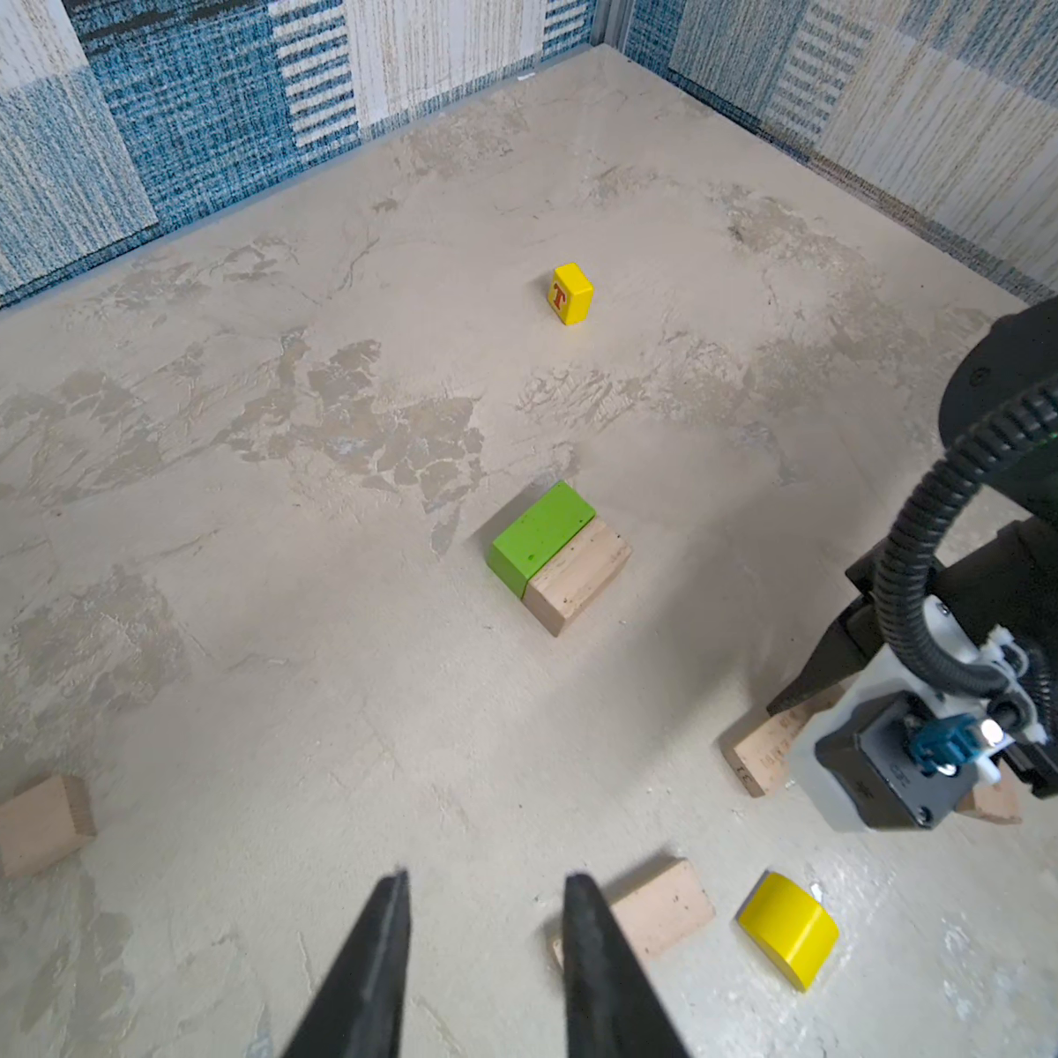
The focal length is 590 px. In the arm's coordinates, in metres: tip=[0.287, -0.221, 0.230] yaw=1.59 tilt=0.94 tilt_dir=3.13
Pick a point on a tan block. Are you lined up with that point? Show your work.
Tan block: at (665, 909)
Going straight down, the gripper lands at: (463, 841)
Gap right in the picture ~ 0.092 m
Gap up in the picture ~ -0.028 m
Picture right, in the arm's axes = (cos(yaw), sin(yaw)) = (cos(1.59), sin(1.59)) = (-0.019, 1.000)
Picture up, in the arm's axes = (-sin(yaw), cos(yaw)) = (-1.000, -0.019)
Move = gap right * picture right + gap up * picture up = 0.092 * (-0.019, 1.000) + (-0.028) * (-1.000, -0.019) = (0.026, 0.093) m
New position = tip + move = (0.287, -0.221) + (0.026, 0.093) = (0.313, -0.128) m
Distance to move = sqrt(0.026**2 + 0.093**2) = 0.097 m
Lined up (within 0.02 m)? 0.097 >= 0.02, so no
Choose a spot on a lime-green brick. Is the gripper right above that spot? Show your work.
Lime-green brick: at (559, 516)
Going straight down, the gripper lands at: (463, 841)
Gap right in the picture ~ 0.055 m
Gap up in the picture ~ 0.158 m
Picture right, in the arm's axes = (cos(yaw), sin(yaw)) = (cos(1.59), sin(1.59)) = (-0.019, 1.000)
Picture up, in the arm's axes = (-sin(yaw), cos(yaw)) = (-1.000, -0.019)
Move = gap right * picture right + gap up * picture up = 0.055 * (-0.019, 1.000) + 0.158 * (-1.000, -0.019) = (-0.159, 0.052) m
New position = tip + move = (0.287, -0.221) + (-0.159, 0.052) = (0.128, -0.169) m
Distance to move = sqrt((-0.159)**2 + 0.052**2) = 0.167 m
Lined up (within 0.02 m)? 0.167 >= 0.02, so no
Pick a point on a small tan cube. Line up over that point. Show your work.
Small tan cube: at (41, 824)
Going straight down, the gripper lands at: (463, 841)
Gap right in the picture ~ -0.189 m
Gap up in the picture ~ 0.008 m
Picture right, in the arm's axes = (cos(yaw), sin(yaw)) = (cos(1.59), sin(1.59)) = (-0.019, 1.000)
Picture up, in the arm's axes = (-sin(yaw), cos(yaw)) = (-1.000, -0.019)
Move = gap right * picture right + gap up * picture up = -0.189 * (-0.019, 1.000) + 0.008 * (-1.000, -0.019) = (-0.004, -0.189) m
New position = tip + move = (0.287, -0.221) + (-0.004, -0.189) = (0.283, -0.410) m
Distance to move = sqrt((-0.004)**2 + (-0.189)**2) = 0.189 m
Lined up already (within 0.02 m)? 0.189 >= 0.02, so no
